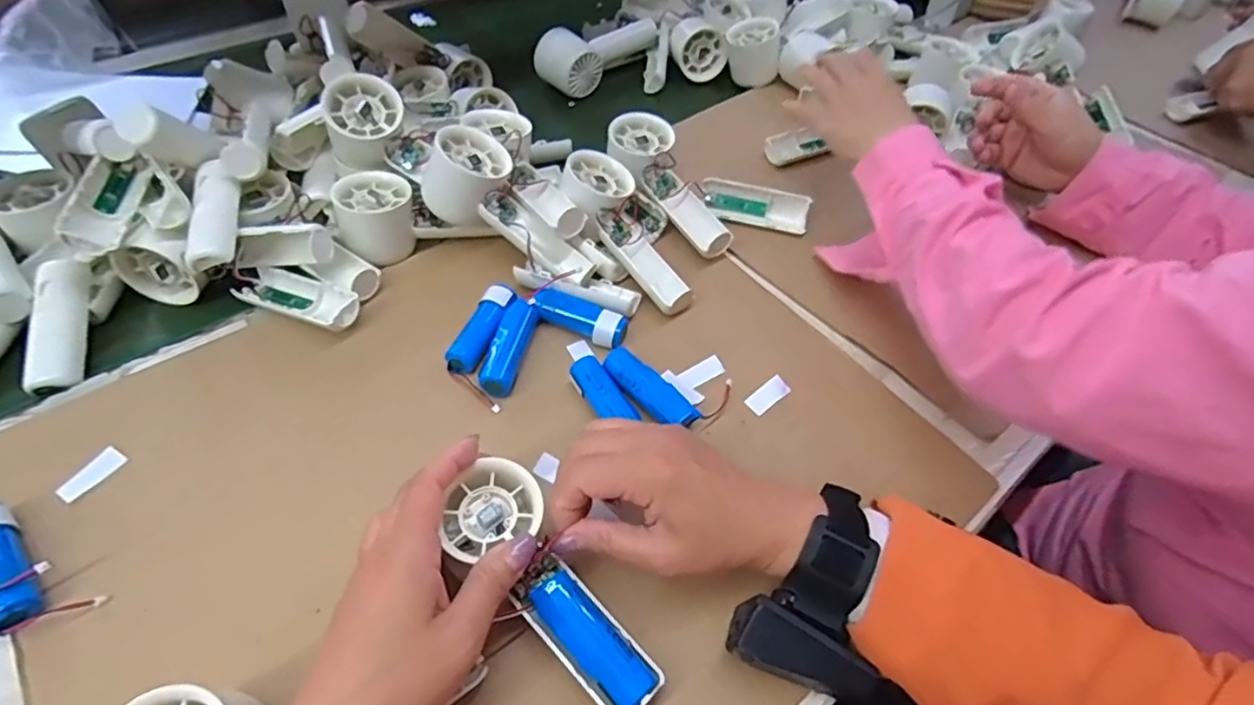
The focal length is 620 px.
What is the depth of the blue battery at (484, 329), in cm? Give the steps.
Edges: (509, 287), (452, 373)
Actual span ≈ 7.4 cm
Span in the image = sqrt((509 - 452)^2 + (373 - 287)^2) = 103 px
Distance from the camera = focal length * actual span / span in the image = 620 * 7.4 / 103 = 44.5 cm
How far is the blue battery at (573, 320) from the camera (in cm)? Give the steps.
Edges: (532, 298), (624, 336)
Actual span ≈ 7.4 cm
Span in the image = sqrt((624 - 532)^2 + (336 - 298)^2) = 100 px
Distance from the camera = focal length * actual span / span in the image = 620 * 7.4 / 100 = 45.9 cm
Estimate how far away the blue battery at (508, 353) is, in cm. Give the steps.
Edges: (526, 300), (490, 396)
Actual span ≈ 7.3 cm
Span in the image = sqrt((526 - 490)^2 + (396 - 300)^2) = 103 px
Distance from the camera = focal length * actual span / span in the image = 620 * 7.3 / 103 = 43.9 cm
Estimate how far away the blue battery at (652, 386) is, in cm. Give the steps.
Edges: (608, 353), (689, 426)
Actual span ≈ 7.6 cm
Span in the image = sqrt((689 - 608)^2 + (426 - 353)^2) = 109 px
Distance from the camera = focal length * actual span / span in the image = 620 * 7.6 / 109 = 43.2 cm
